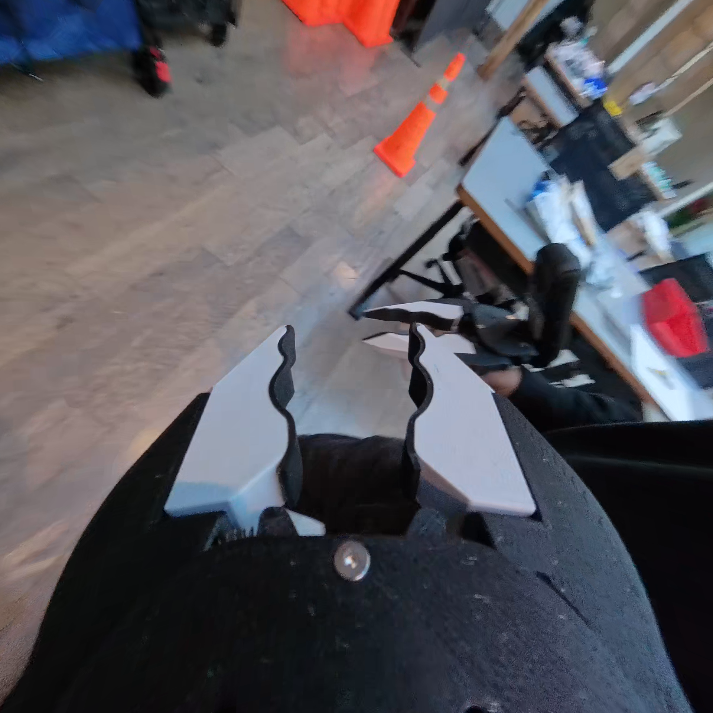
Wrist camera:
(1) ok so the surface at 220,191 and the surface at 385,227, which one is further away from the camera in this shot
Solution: the surface at 385,227
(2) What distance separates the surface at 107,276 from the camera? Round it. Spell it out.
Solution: one hundred nine centimetres
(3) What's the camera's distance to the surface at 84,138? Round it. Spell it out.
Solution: one hundred twenty-three centimetres
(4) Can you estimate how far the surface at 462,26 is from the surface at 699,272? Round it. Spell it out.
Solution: four hundred eighty-six centimetres
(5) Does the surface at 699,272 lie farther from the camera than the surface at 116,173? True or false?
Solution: true
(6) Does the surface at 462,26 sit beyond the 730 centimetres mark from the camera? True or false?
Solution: false
